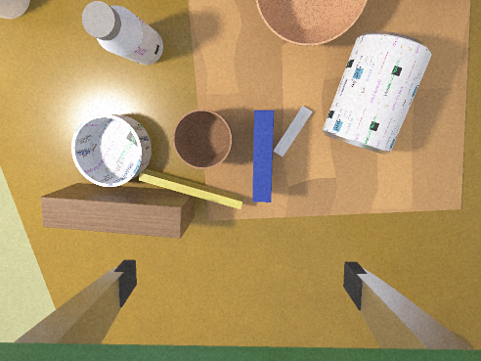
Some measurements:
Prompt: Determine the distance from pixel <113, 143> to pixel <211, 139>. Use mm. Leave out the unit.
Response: 128

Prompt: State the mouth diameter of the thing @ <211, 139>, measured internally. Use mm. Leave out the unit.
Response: 62

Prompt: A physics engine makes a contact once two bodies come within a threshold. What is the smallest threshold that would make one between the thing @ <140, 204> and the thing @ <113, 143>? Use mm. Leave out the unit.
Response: 7

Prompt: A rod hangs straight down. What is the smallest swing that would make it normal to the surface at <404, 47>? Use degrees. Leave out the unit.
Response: 1

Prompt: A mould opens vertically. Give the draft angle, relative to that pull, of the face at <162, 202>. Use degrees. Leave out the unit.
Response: 2

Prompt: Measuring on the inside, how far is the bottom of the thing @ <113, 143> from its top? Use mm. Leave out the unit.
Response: 34

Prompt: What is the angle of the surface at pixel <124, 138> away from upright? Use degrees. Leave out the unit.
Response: 90

